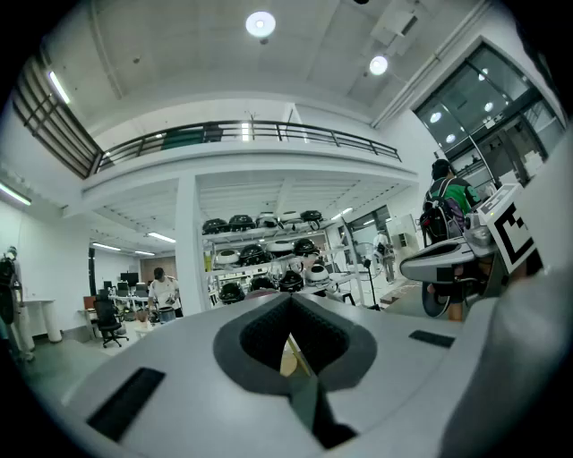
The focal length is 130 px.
distance from camera to the spot at <303, 283>? Use metres.
It's roughly 1.70 m from the lens.
Say the depth of the spot at <338, 141>. Use metres.
It's 2.59 m away.
The spot at <355, 195> and the spot at <179, 196>: which one is nearer to the camera?
It's the spot at <179, 196>.
What is the depth value of the spot at <269, 133>? Use metres.
The depth is 2.21 m.
Could you estimate how far the spot at <312, 227> is from the camera? Use metres.
Approximately 1.73 m.
Estimate the camera's range to the spot at <216, 166>. Use metres.
It's 1.55 m away.
Straight-line distance, the spot at <312, 227> to the spot at <303, 283>? Use metres.
It's about 0.74 m.
dist the spot at <338, 141> to the spot at <179, 196>? Use metres.
Somewhere around 3.10 m.
